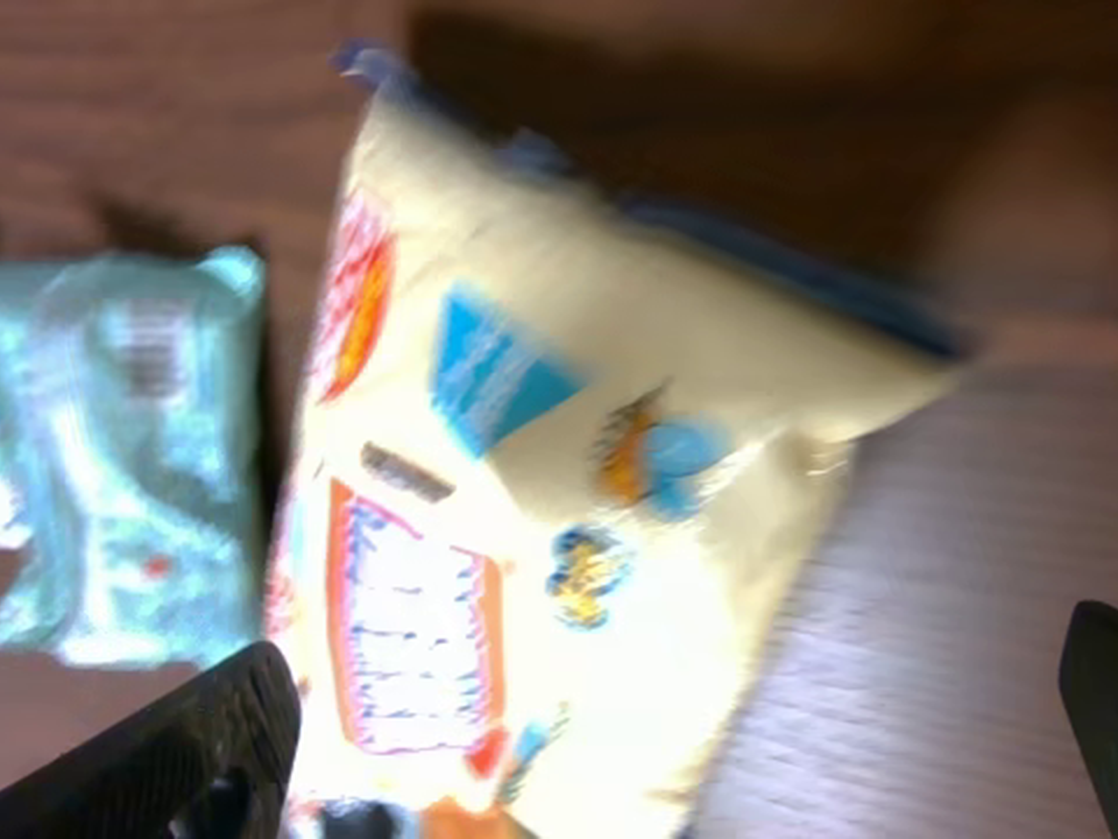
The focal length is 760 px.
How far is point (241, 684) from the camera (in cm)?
8.3
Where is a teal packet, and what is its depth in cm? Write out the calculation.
Location: (94, 364)
Endpoints: (95, 259), (108, 664)
Apparent size = sqrt((108 - 95)^2 + (664 - 259)^2) = 405 px
Physical size: about 10.6 cm
Depth = focal length * physical size / apparent size = 760 * 10.6 / 405 = 19.9 cm
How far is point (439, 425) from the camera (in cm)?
12.0
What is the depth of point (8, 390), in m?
0.18
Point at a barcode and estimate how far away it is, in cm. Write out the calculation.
Location: (157, 318)
Endpoints: (153, 301), (153, 402)
Apparent size = 402 - 301 = 101 px
Physical size: about 2.5 cm
Depth = focal length * physical size / apparent size = 760 * 2.5 / 101 = 18.8 cm
